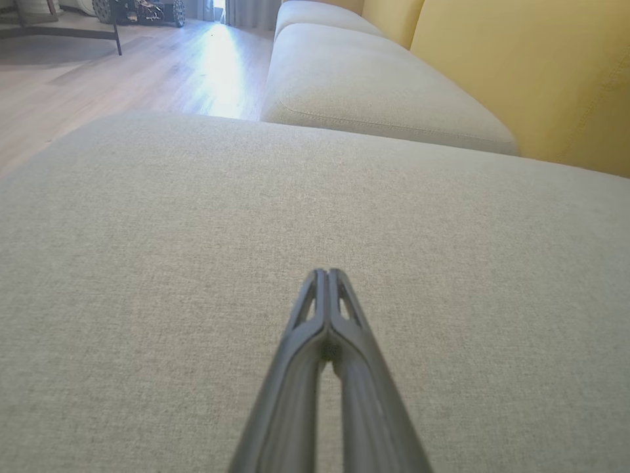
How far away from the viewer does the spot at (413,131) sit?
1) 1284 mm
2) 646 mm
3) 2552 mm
2
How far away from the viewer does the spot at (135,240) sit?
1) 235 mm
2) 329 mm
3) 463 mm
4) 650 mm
1
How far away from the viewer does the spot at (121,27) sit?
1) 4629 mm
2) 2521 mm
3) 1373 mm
2
